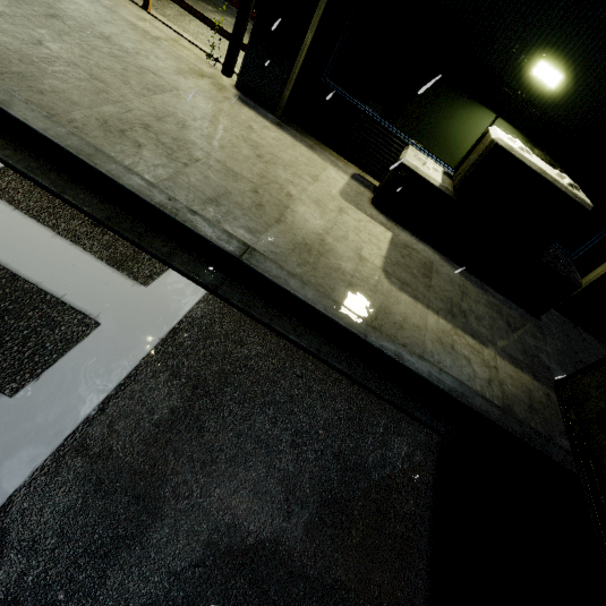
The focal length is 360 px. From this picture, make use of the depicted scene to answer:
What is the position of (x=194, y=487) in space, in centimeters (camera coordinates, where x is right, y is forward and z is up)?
(-79, 265, -136)

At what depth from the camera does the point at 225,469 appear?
9.27 feet

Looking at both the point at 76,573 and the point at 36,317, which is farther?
the point at 36,317

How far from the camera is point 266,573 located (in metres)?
2.48

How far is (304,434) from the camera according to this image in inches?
131

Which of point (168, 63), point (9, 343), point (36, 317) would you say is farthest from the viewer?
point (168, 63)

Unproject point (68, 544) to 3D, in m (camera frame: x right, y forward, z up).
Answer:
(-1.39, 2.17, -1.44)

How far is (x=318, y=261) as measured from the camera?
476 centimetres

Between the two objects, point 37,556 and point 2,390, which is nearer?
point 37,556

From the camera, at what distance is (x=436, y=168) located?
6372 millimetres

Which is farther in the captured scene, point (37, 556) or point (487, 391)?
point (487, 391)

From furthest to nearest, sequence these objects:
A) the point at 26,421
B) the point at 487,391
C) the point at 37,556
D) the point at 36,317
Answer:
the point at 487,391 → the point at 36,317 → the point at 26,421 → the point at 37,556

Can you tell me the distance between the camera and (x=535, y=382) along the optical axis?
17.2 ft

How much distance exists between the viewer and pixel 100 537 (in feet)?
7.38

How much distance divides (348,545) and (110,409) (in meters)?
2.14

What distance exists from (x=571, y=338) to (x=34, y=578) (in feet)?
27.9

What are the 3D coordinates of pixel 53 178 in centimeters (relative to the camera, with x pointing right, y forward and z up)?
(-256, 393, 128)

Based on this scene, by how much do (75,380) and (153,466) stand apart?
0.88 m

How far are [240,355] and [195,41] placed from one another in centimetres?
759

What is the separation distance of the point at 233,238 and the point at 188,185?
0.97 metres

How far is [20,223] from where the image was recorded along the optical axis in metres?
3.49

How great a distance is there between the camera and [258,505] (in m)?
2.75

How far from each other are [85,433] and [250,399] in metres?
1.28
